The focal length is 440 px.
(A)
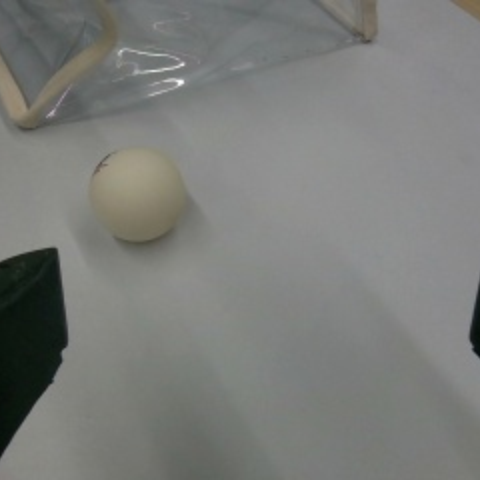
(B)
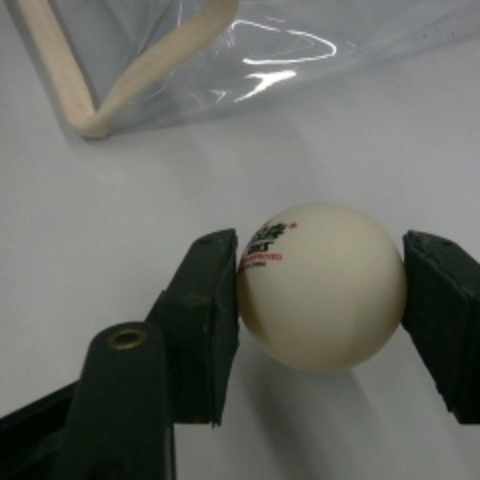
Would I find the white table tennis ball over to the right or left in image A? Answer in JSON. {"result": "left"}
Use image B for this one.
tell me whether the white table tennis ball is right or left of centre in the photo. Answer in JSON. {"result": "right"}
